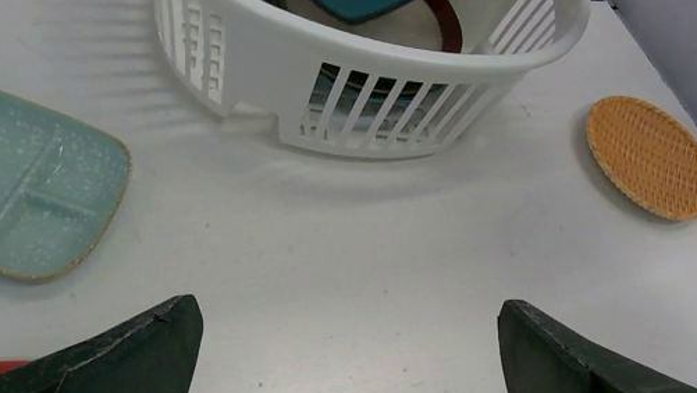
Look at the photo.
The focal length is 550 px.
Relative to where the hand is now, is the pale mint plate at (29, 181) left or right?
left
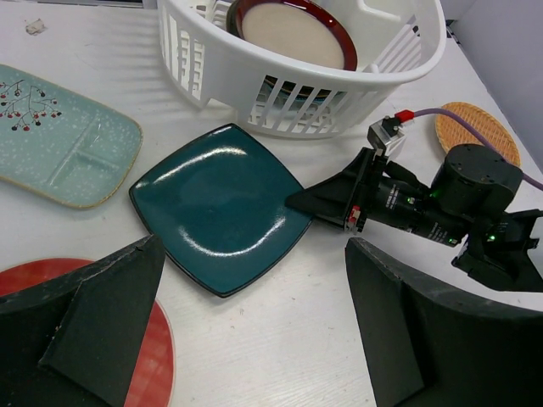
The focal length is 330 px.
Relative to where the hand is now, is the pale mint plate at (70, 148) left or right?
left
